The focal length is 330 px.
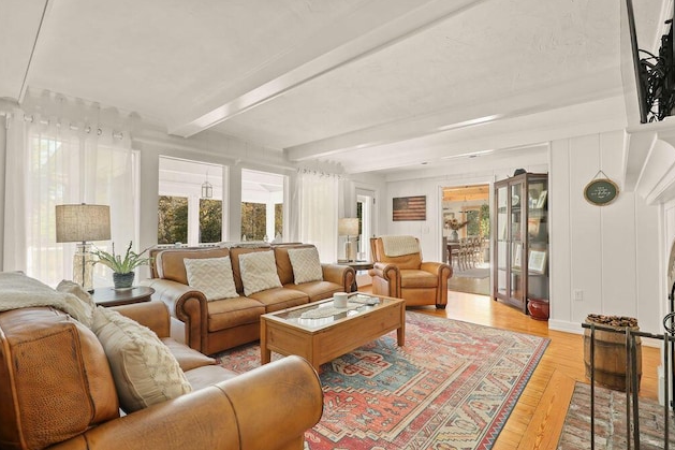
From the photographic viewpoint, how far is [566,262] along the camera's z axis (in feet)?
12.0

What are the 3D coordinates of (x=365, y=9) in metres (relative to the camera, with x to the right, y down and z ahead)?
(0.15, -1.13, 1.71)

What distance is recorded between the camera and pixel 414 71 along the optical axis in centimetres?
247

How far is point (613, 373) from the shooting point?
2266 millimetres

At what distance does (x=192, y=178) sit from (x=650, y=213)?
5.79 metres

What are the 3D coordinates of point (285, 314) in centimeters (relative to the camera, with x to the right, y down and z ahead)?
(-42, 72, 266)

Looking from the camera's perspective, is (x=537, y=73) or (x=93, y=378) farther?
(x=537, y=73)

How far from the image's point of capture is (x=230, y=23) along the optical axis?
6.18ft

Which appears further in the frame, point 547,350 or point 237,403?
point 547,350

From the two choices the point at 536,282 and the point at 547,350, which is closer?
the point at 547,350

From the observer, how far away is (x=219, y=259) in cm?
327

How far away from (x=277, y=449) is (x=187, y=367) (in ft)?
2.59

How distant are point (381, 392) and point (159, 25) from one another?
2.69 m

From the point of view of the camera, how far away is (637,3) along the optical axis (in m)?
1.69

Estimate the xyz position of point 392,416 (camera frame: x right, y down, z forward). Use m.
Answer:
(0.33, 1.15, 1.97)

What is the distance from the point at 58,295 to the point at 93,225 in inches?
65.2

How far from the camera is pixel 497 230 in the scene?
5129mm

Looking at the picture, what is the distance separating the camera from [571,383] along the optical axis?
93.6 inches

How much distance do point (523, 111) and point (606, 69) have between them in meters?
0.60

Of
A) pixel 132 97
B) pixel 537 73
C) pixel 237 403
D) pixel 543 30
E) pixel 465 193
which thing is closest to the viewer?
pixel 237 403

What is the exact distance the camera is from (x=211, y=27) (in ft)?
6.31

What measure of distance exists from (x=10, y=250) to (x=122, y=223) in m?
0.81

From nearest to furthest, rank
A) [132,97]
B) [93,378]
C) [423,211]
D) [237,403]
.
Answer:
[93,378], [237,403], [132,97], [423,211]
